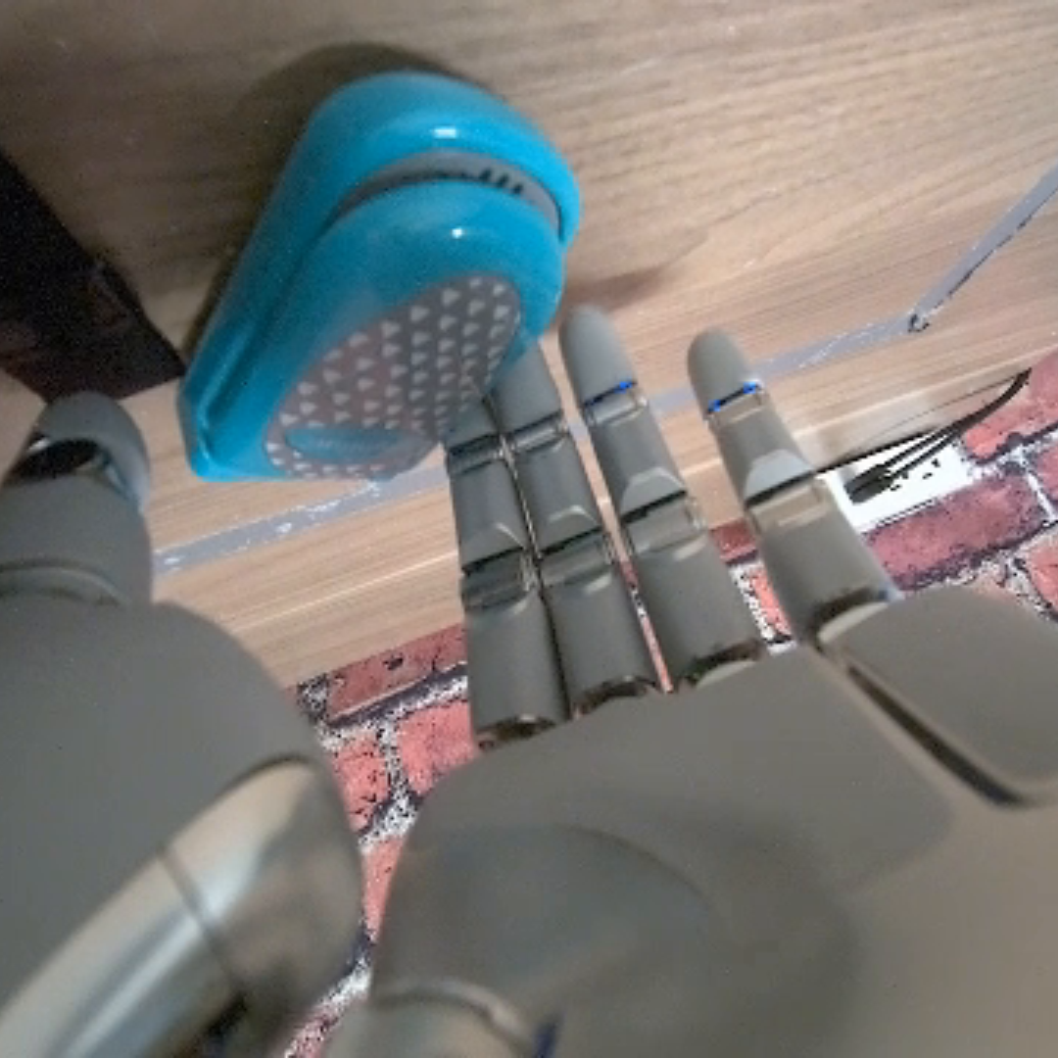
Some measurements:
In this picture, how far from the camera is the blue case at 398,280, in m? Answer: 0.100 m
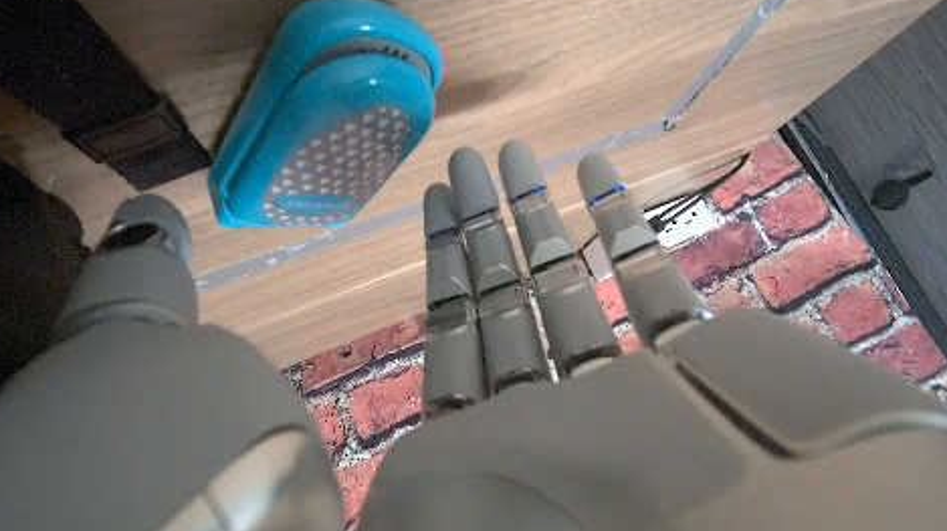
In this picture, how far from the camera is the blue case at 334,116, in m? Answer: 0.125 m
